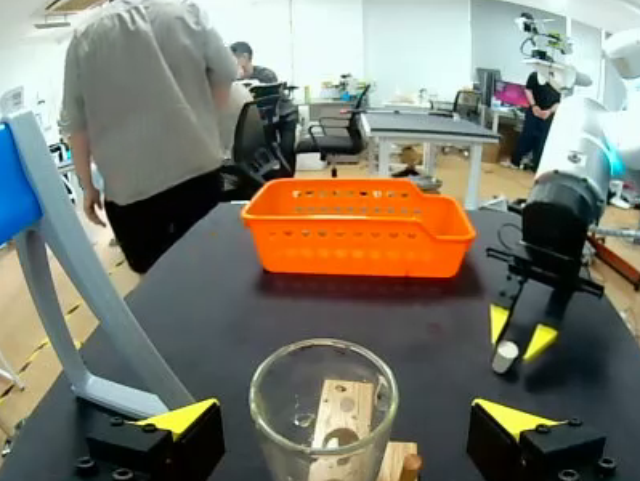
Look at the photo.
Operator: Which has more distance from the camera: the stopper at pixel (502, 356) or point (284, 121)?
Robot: point (284, 121)
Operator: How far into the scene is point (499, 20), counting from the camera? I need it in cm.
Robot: 384.5 cm
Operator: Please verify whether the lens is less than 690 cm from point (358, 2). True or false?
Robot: true
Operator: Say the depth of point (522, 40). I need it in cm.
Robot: 392.0 cm
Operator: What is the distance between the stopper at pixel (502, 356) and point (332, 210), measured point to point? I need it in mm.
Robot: 341 mm
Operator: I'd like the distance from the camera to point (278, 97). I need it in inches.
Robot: 86.1 in
